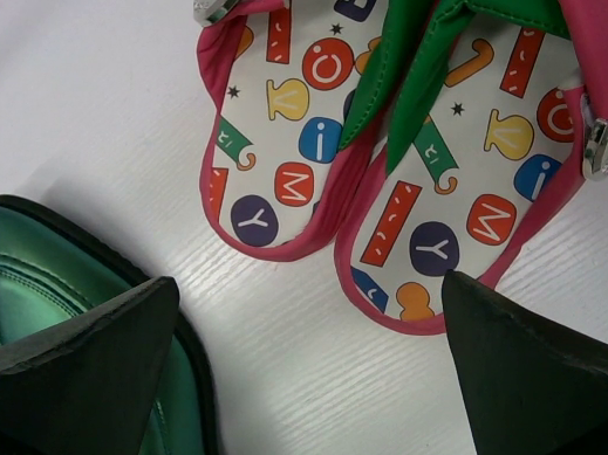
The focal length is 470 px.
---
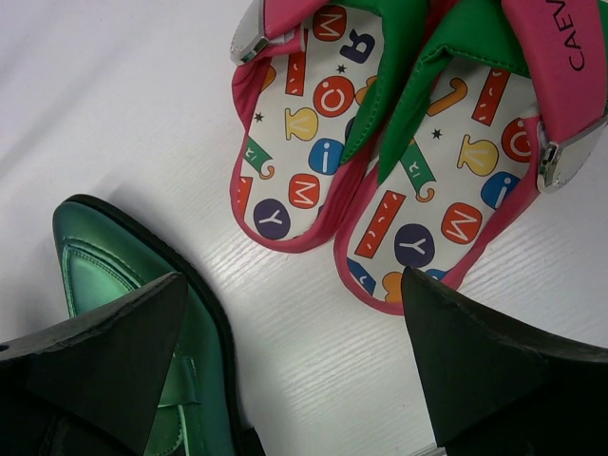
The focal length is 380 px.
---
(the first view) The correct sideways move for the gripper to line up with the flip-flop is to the right.
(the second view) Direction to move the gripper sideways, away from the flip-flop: left.
